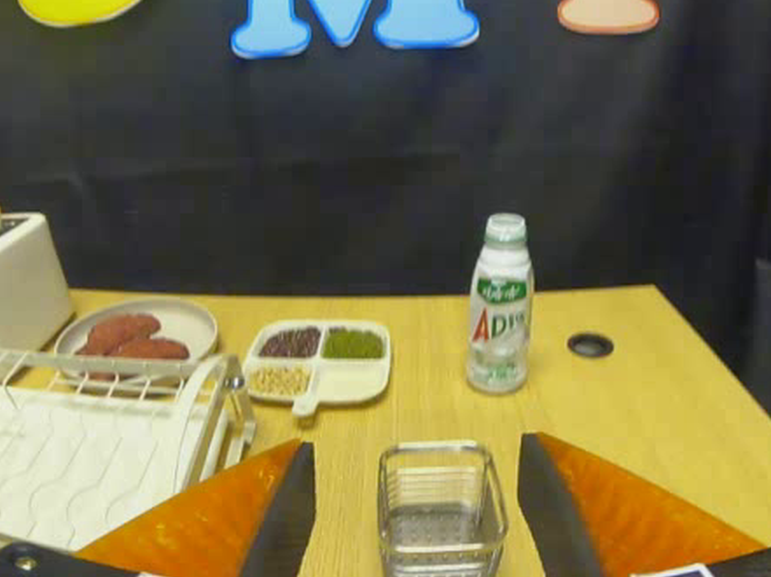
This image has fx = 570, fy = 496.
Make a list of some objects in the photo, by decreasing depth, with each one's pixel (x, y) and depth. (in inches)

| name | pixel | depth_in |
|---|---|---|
| round plate | [182, 320] | 26.0 |
| white divided plate | [338, 382] | 21.5 |
| white plastic bottle | [500, 291] | 19.5 |

